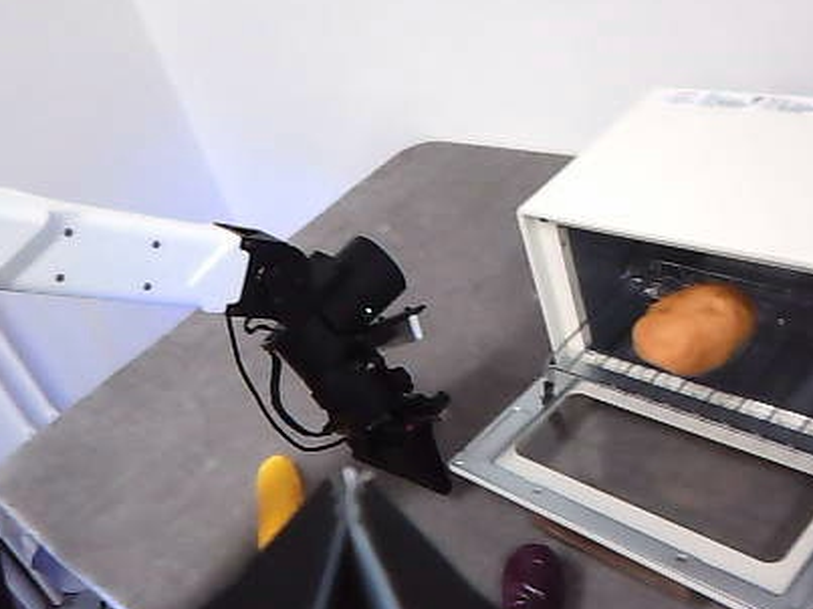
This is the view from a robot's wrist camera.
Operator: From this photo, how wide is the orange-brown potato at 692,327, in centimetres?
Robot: 6.3 cm.
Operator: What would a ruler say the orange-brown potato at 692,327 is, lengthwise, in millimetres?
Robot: 94 mm.
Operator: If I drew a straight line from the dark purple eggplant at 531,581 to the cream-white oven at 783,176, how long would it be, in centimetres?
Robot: 34.2 cm.
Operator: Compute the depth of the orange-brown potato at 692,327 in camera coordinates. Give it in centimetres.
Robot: 67.7 cm.
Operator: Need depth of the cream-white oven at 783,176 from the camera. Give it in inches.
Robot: 25.7 in.
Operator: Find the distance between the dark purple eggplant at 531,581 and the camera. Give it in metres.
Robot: 0.656 m.
